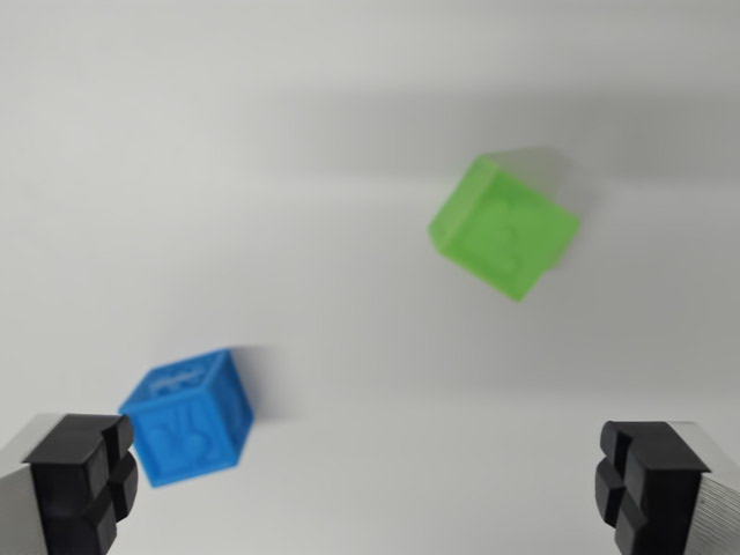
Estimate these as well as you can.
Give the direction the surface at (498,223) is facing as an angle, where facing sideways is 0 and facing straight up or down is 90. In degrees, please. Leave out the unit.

88

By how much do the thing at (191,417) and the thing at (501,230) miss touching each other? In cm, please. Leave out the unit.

14.6

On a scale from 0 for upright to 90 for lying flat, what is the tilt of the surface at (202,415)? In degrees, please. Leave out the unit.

87

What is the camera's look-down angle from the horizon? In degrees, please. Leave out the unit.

74

